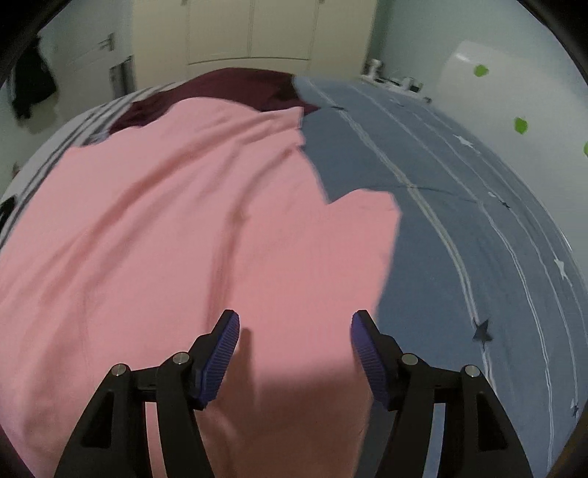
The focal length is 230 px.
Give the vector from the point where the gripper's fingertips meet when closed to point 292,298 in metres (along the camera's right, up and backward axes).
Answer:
(-0.002, 0.007, -0.028)

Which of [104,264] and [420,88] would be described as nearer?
[104,264]

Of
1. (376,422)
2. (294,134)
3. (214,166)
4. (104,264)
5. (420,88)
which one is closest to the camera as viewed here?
(376,422)

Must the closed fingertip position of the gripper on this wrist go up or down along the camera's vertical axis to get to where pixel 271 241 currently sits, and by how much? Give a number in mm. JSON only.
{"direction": "up", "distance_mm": 49}

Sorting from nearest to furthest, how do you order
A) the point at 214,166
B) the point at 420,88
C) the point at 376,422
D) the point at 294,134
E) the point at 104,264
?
the point at 376,422 → the point at 104,264 → the point at 214,166 → the point at 294,134 → the point at 420,88

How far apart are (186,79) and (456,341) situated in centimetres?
170.1

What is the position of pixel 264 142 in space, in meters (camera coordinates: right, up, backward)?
(-0.045, 0.169, -0.307)

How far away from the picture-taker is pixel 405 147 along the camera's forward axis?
1.208 ft

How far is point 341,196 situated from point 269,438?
235 mm

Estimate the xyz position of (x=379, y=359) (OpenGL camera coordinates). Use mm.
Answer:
(33, -40, -78)

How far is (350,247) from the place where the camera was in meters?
0.177

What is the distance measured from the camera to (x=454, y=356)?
0.148m

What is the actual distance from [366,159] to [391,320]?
24.8cm

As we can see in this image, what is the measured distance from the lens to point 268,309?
0.153m

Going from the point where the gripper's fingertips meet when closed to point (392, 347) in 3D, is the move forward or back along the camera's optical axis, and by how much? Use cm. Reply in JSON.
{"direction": "back", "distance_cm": 4.6}

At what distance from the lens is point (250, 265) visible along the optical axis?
0.175 m

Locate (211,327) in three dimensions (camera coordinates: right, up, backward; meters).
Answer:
(-0.056, -0.048, -0.141)

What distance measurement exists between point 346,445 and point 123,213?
289 millimetres

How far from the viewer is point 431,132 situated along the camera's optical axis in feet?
1.590

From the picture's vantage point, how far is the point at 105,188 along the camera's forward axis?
0.222 meters

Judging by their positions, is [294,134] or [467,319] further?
[294,134]

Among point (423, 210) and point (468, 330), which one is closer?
point (468, 330)

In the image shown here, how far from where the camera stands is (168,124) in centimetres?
30.6

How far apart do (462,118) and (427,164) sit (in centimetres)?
87.2

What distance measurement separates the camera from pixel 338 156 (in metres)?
0.304

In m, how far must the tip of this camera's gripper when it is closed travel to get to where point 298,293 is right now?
0.032

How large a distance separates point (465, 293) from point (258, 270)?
209mm
